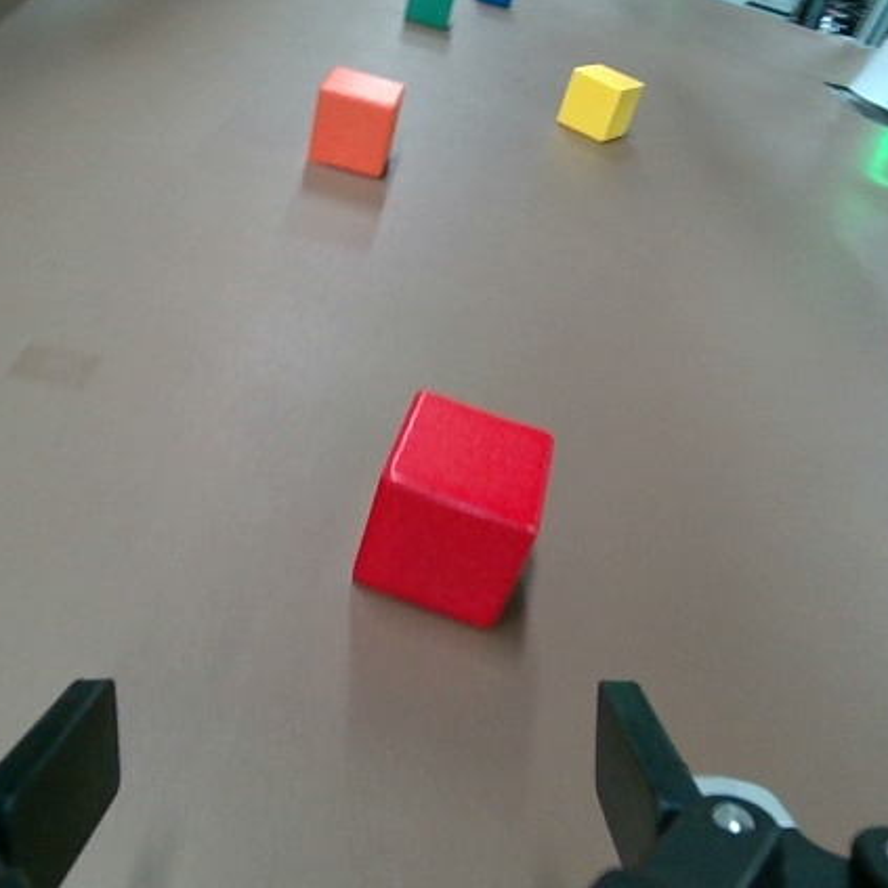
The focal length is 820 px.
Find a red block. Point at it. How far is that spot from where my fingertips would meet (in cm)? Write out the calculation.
Where the fingertips would meet: pixel (358, 700), depth ≈ 16.4 cm
Red block: pixel (454, 509), depth ≈ 24.2 cm
Ahead = object depth - fingertip depth = 24.2 - 16.4 = 7.8 cm
Right of the fingertips ≈ 2.4 cm
Down from the fingertips ≈ -2.8 cm
Distance = √(ahead² + right² + down²) = √(7.8² + 2.4² + (-2.8)²) = 8.6 cm
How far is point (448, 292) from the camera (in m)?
0.438
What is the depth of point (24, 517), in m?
0.257
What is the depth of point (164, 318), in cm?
35.8
